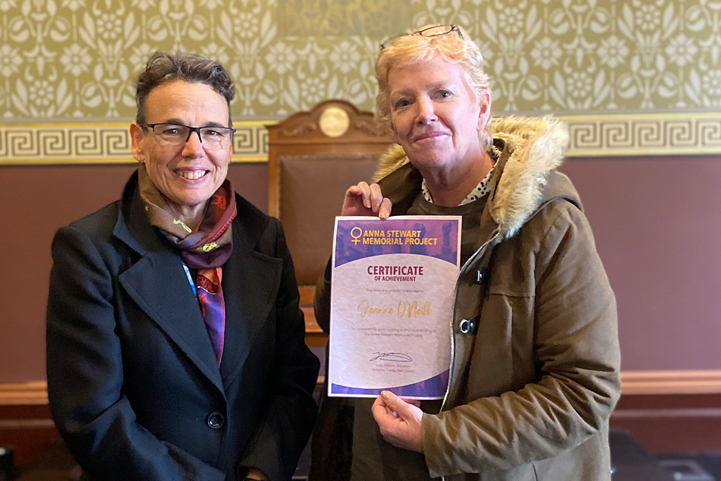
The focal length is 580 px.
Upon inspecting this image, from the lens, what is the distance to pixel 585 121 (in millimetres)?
2598

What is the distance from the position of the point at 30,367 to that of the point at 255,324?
202 centimetres

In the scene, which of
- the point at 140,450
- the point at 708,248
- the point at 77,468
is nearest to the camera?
the point at 140,450

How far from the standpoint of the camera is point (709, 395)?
2660mm

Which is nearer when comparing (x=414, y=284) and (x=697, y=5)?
(x=414, y=284)

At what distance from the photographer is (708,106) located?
258 centimetres

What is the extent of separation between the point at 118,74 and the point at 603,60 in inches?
85.1

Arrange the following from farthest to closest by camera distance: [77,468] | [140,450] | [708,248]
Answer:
[708,248]
[77,468]
[140,450]

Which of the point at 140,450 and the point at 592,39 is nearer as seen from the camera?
the point at 140,450

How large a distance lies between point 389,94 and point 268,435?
29.7 inches

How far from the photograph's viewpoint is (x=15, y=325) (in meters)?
2.66

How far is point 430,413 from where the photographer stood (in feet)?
3.74

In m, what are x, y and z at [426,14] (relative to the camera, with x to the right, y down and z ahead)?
(0.30, -1.00, 2.56)

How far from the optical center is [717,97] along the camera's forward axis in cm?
258

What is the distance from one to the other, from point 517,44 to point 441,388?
1939mm

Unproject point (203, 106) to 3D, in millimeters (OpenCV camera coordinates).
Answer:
(-313, -267, 1151)

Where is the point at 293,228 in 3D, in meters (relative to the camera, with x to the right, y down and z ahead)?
(-0.28, -0.05, 2.43)

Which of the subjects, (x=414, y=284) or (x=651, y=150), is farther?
(x=651, y=150)

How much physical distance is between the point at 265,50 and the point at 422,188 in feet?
5.07

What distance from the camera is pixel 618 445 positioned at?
2430 mm

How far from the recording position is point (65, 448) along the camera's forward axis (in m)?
2.44

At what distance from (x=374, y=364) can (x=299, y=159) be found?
1.46 meters

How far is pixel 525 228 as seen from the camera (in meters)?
1.08
